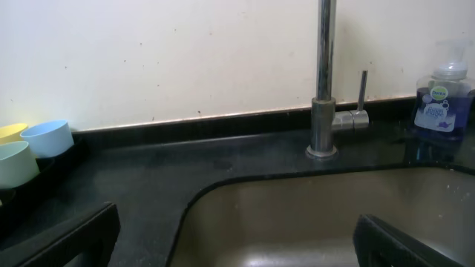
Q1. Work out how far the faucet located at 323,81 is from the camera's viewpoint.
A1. From where the picture was taken, the faucet located at 323,81 is about 36.2 cm away.

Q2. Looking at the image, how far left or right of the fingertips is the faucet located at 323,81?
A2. The lateral offset of the faucet located at 323,81 from the gripper fingertips is 12.4 cm to the right.

